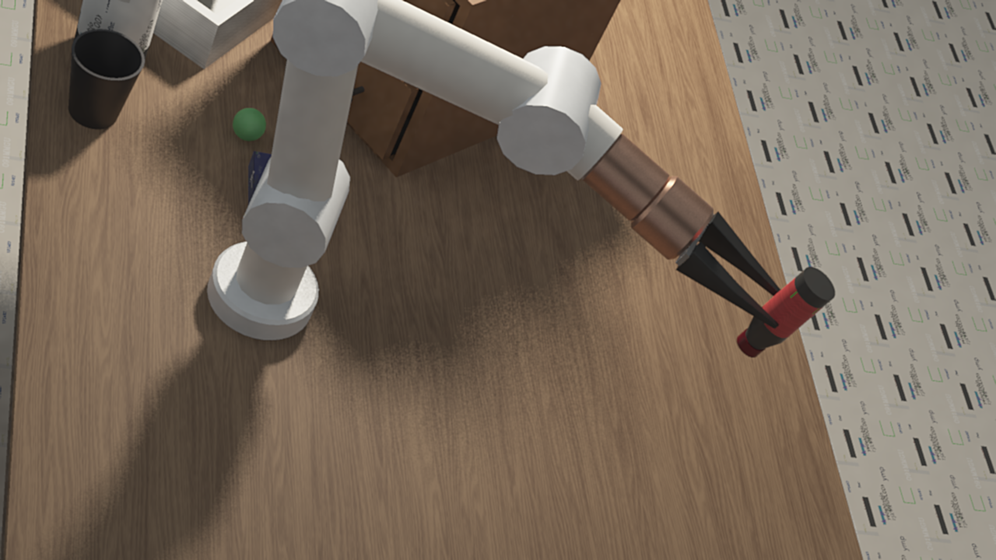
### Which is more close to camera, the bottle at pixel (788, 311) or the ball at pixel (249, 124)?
Pretty sure it's the bottle.

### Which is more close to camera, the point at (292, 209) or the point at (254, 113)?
Pretty sure it's the point at (292, 209).

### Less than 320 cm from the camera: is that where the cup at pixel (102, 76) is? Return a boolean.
true

